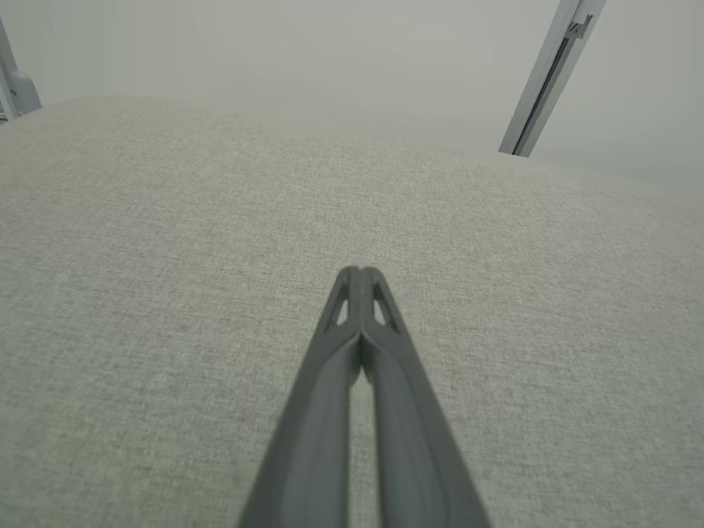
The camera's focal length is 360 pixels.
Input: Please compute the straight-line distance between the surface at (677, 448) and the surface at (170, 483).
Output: 21.3 centimeters
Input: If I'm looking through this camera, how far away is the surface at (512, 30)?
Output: 56.0 centimeters
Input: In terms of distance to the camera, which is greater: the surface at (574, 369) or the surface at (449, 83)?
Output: The surface at (449, 83)
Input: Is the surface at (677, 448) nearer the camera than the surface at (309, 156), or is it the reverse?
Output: The surface at (677, 448)
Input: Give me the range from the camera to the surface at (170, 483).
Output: 12.8 centimeters
